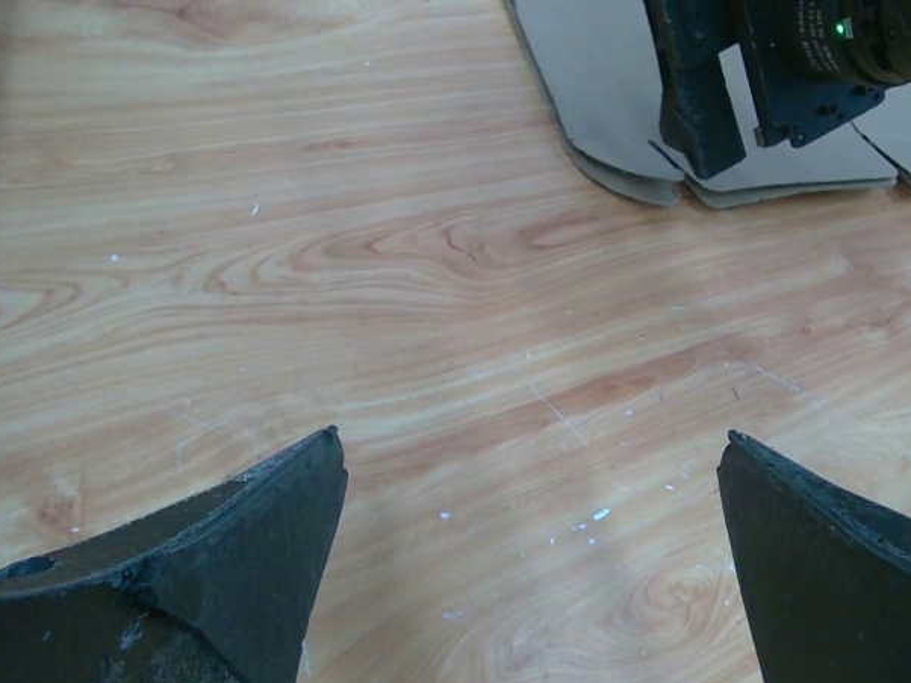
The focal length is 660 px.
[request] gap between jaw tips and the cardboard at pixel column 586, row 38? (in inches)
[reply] The Euclidean distance from the gripper fingertips to the cardboard at pixel column 586, row 38 is 15.1 inches.
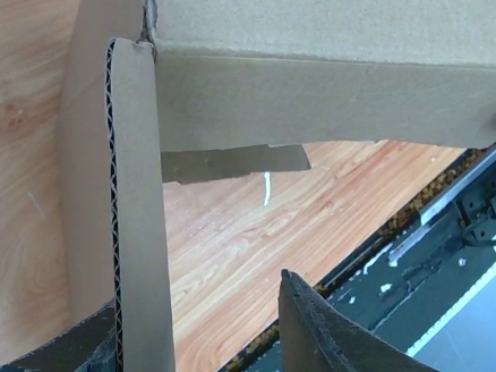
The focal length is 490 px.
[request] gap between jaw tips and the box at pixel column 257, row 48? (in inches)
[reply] The Euclidean distance from the gripper fingertips to the box at pixel column 257, row 48 is 2.7 inches.
